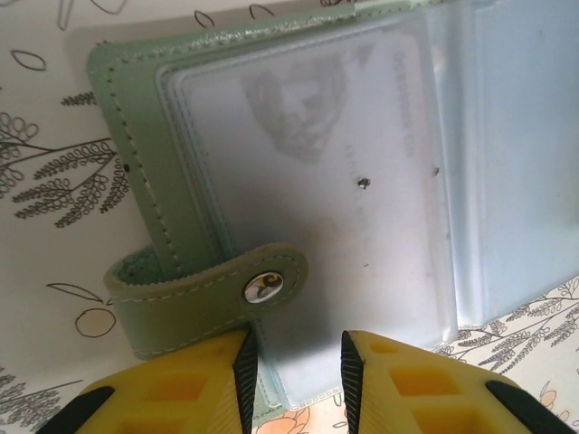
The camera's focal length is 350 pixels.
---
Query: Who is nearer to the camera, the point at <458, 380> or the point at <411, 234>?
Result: The point at <458, 380>.
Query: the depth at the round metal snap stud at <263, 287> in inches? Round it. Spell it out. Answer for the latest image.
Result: Three inches.
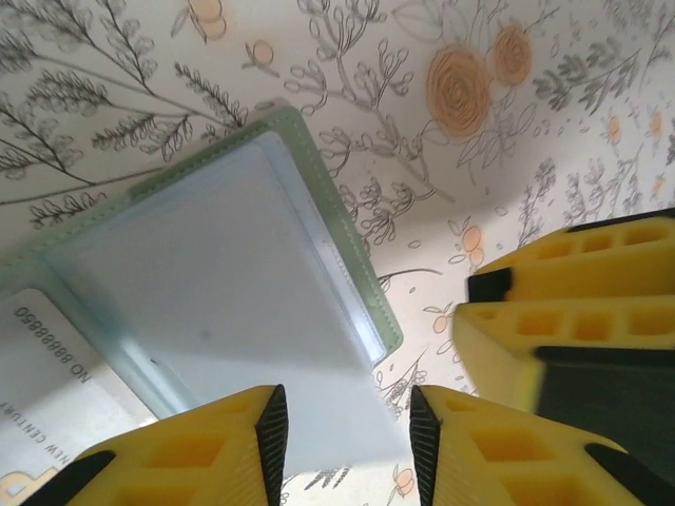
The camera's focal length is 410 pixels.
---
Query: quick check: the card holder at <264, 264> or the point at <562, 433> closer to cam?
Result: The point at <562, 433>.
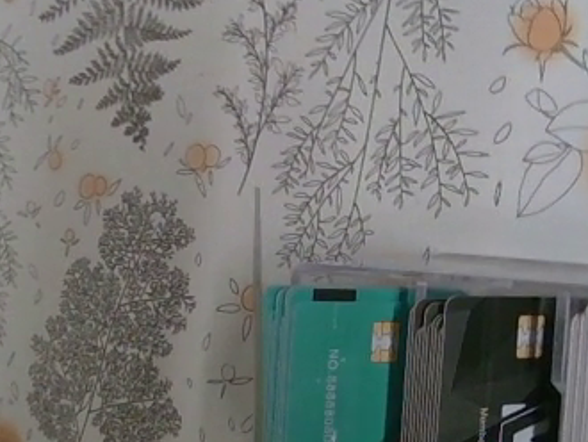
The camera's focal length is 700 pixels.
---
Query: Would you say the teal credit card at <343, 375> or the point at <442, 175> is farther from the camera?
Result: The point at <442, 175>.
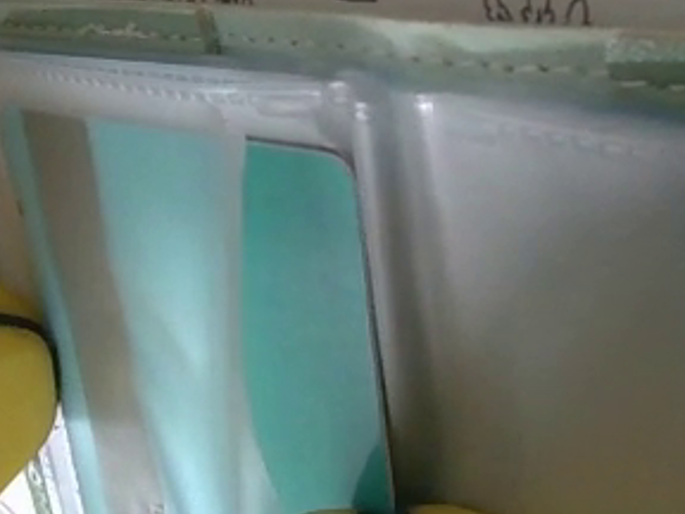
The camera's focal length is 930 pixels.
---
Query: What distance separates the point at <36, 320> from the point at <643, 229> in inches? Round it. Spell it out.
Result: Four inches.
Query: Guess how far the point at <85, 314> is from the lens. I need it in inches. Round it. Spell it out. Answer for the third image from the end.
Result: Four inches.
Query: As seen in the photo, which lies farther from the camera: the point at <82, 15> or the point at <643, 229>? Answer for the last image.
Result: The point at <82, 15>.
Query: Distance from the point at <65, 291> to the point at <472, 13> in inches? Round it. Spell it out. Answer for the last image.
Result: Three inches.
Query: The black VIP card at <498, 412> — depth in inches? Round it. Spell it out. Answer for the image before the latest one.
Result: Seven inches.
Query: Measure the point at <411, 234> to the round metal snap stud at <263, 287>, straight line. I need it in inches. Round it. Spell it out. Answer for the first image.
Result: Two inches.
